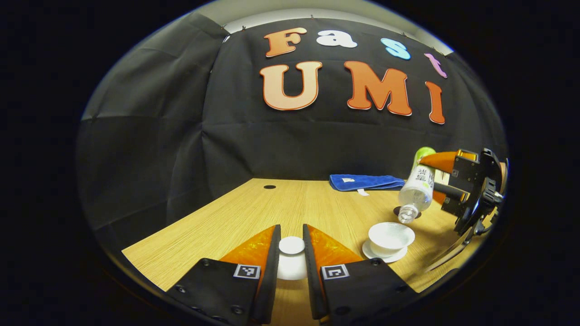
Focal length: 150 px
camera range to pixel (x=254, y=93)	659 mm
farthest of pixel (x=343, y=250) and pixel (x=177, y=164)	pixel (x=177, y=164)
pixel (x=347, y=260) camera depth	76 mm
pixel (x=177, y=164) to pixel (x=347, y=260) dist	690 mm
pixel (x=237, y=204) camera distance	425 mm
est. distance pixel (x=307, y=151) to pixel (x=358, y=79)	510 mm
